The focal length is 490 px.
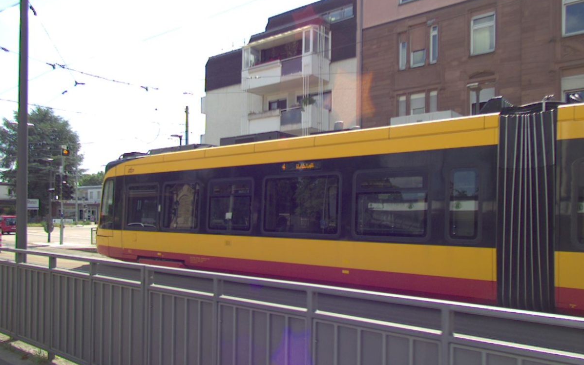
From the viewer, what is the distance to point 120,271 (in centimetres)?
1362

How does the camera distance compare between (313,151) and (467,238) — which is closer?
(467,238)

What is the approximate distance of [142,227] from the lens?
13.5 metres

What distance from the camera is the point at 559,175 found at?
7.36 metres

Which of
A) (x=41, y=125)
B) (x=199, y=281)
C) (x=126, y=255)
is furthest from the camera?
(x=41, y=125)

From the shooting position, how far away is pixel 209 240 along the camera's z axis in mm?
11677

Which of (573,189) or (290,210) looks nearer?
(573,189)

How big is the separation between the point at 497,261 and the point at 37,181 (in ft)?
269

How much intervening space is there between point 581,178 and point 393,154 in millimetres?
2976

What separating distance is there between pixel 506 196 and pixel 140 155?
10.7 m

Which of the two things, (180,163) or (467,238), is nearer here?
(467,238)

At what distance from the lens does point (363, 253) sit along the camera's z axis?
30.0ft

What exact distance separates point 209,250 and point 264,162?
2.57 m

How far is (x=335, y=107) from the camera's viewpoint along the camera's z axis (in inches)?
1087

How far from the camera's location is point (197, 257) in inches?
469

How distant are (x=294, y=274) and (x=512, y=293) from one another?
4157 mm

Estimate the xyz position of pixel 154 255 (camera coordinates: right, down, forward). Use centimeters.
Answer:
(-374, 192, 1298)

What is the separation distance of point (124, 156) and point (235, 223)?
5.00 m

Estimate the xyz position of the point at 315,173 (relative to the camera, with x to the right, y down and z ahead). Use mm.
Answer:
(469, -169, 9989)

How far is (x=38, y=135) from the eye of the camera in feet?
244

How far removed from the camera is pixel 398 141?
8.91 metres

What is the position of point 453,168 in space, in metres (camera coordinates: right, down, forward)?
(2.69, -0.22, 8.33)

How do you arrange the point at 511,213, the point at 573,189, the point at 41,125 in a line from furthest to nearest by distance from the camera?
the point at 41,125 → the point at 511,213 → the point at 573,189
